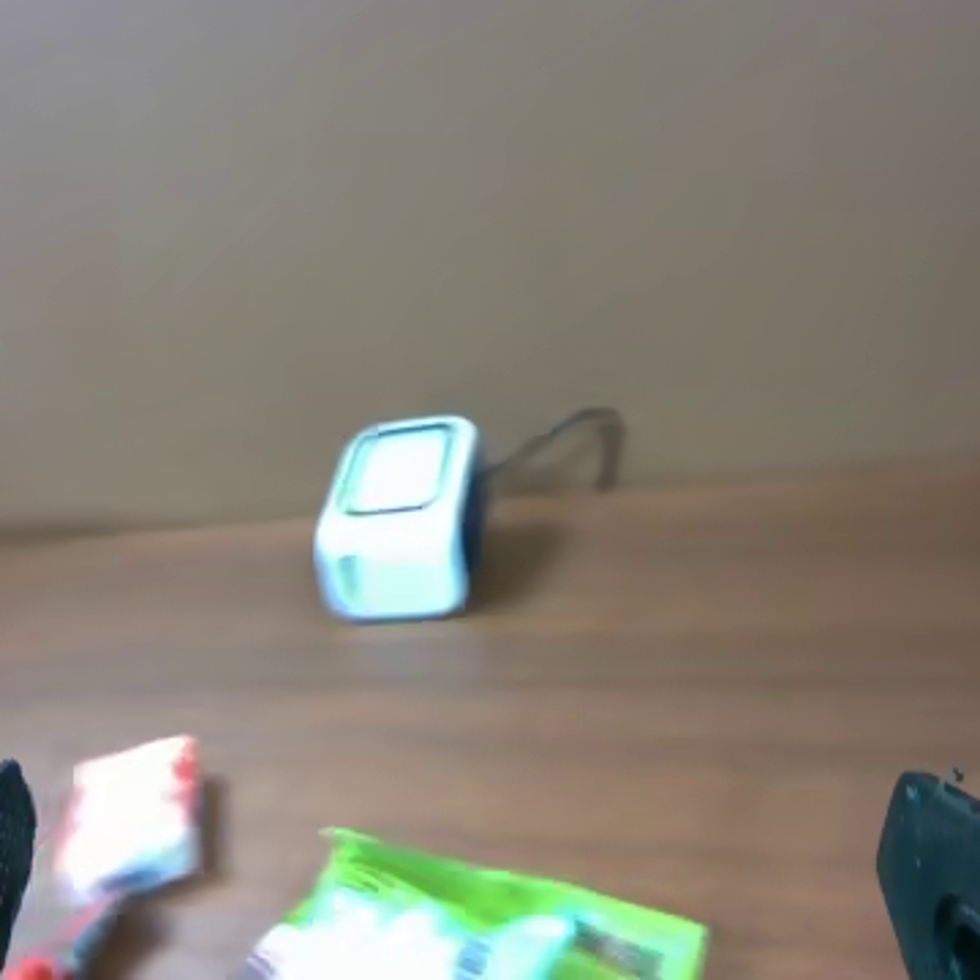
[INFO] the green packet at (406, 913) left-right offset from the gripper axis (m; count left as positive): 0.017
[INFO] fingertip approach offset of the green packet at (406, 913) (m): 0.124
